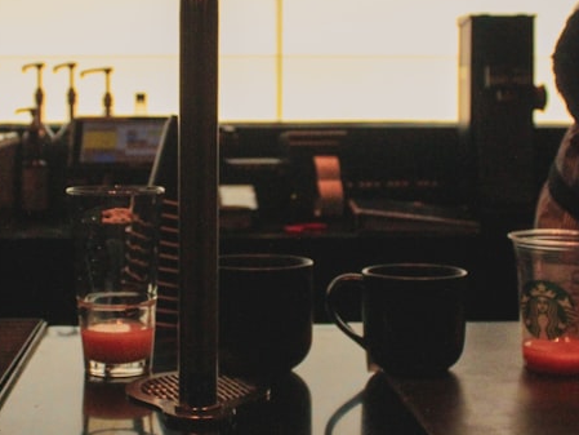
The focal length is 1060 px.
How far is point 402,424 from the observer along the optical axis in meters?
0.89

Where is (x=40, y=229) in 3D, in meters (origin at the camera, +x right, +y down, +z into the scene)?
(-0.68, 0.03, 2.85)

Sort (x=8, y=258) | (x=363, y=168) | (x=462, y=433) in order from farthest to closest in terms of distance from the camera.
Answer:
(x=363, y=168), (x=8, y=258), (x=462, y=433)

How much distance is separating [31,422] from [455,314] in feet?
1.36

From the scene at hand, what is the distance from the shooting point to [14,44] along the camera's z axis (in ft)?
11.1

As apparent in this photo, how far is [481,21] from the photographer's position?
3093 mm

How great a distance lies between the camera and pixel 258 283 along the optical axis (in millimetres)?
993

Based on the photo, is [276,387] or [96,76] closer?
[276,387]

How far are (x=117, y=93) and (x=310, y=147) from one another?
73 cm

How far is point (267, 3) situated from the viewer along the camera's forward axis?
11.4 ft

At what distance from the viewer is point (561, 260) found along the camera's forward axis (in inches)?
41.6

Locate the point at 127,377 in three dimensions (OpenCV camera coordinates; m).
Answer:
(-0.15, 0.15, 1.00)

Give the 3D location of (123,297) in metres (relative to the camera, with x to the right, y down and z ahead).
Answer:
(-0.16, 0.08, 0.99)

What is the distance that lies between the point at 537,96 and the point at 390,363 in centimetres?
221

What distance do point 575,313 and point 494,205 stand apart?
2.02 metres

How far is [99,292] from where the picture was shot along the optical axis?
101 cm

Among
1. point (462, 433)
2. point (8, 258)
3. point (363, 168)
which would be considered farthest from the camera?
point (363, 168)

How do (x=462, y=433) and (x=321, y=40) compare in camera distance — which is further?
(x=321, y=40)

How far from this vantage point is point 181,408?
0.87 m

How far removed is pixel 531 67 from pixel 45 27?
152 centimetres

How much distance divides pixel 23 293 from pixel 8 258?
10cm

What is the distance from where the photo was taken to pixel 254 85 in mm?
3459
